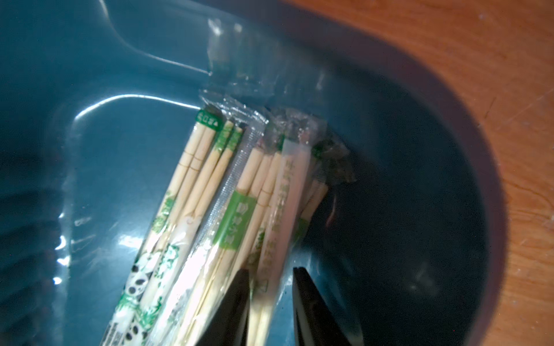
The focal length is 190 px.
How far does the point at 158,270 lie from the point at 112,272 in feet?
0.093

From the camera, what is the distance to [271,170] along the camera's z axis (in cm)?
8.9

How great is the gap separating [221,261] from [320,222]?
0.053 m

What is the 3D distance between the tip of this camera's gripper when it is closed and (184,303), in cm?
4.6

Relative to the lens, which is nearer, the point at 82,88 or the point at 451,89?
the point at 82,88

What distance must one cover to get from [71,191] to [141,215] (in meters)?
0.033

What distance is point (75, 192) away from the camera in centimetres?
9.3

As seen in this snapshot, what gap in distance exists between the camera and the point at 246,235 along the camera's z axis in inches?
3.59

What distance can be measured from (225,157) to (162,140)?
3.2cm

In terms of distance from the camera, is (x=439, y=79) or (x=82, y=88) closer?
(x=82, y=88)

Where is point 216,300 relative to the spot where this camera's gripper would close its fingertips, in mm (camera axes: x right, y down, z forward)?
(-28, 10, 1)

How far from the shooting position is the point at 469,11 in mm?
97

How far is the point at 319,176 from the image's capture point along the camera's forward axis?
0.313 ft

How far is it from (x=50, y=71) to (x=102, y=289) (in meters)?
0.100

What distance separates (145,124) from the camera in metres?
0.090

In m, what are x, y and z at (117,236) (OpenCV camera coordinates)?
(-0.079, 0.032, 0.099)

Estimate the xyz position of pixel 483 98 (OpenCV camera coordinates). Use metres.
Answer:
(0.115, -0.036, 0.105)

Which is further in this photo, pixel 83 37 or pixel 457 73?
pixel 457 73

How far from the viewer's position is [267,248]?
9.0 centimetres

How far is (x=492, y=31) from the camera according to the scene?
99 mm

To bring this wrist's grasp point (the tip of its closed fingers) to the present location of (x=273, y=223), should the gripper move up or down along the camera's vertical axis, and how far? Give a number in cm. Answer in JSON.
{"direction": "up", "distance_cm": 2.7}

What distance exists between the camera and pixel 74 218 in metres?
0.096

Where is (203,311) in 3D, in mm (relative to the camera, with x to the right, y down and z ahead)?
(-34, 67, 97)

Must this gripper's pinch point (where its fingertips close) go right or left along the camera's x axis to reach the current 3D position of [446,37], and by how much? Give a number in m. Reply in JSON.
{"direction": "right", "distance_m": 0.088}

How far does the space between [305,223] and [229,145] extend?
5.2 centimetres
